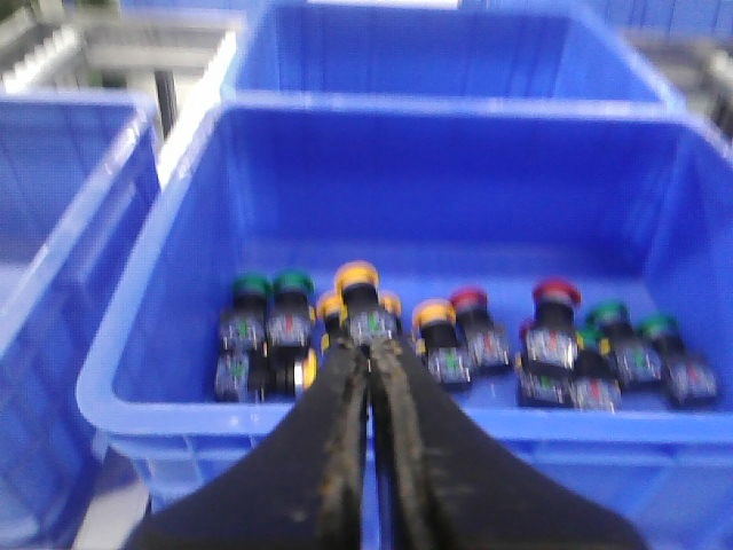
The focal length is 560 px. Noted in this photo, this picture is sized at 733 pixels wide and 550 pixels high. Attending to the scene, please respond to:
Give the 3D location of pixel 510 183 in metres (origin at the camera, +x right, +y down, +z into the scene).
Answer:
(0.136, -0.062, 0.535)

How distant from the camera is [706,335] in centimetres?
45.8

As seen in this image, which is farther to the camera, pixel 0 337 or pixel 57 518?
pixel 57 518

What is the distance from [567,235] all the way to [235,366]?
356mm

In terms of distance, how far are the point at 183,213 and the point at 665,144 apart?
0.414 metres

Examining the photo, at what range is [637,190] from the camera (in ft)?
1.774

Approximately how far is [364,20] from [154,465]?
61.0 centimetres

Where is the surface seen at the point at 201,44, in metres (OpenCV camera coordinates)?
(-0.306, -0.378, 1.041)

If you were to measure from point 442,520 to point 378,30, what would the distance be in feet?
2.454

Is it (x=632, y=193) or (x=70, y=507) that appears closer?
(x=70, y=507)

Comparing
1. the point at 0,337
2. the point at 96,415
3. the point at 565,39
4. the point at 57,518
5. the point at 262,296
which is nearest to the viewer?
the point at 96,415

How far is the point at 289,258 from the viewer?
56.5cm

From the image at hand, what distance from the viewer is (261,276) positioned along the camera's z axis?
0.496 meters

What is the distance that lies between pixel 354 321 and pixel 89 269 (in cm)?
18.8

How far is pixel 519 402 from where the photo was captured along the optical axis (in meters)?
0.445

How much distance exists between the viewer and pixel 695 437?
0.253 metres

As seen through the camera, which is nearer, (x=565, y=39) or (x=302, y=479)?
(x=302, y=479)

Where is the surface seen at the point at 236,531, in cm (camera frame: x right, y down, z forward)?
(-1.2, 2.7, 5.4)

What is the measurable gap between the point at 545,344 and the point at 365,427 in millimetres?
348

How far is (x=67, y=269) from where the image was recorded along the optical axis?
13.04 inches

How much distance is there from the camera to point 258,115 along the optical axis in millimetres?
486

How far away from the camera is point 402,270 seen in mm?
561

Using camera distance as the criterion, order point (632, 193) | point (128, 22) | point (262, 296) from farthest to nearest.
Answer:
point (128, 22)
point (632, 193)
point (262, 296)
